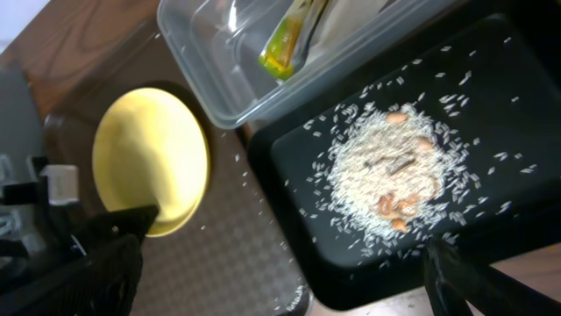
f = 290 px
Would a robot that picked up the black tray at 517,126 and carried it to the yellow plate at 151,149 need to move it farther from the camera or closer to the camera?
farther
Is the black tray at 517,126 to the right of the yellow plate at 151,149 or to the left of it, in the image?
right
